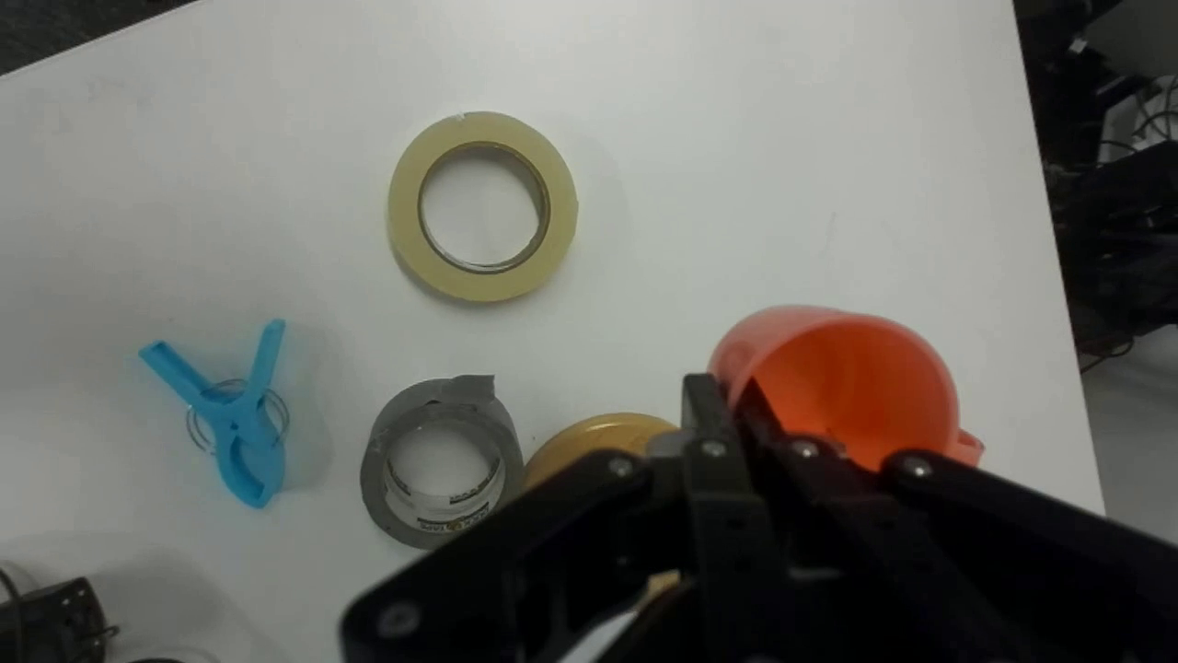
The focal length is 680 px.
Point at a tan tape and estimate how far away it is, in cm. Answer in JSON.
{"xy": [501, 282], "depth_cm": 43.6}
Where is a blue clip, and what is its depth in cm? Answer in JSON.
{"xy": [251, 454], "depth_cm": 43.9}
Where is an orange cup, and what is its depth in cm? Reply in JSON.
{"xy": [852, 378], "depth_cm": 18.7}
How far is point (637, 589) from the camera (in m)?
0.12
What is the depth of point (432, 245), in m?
0.42
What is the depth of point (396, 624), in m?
0.09
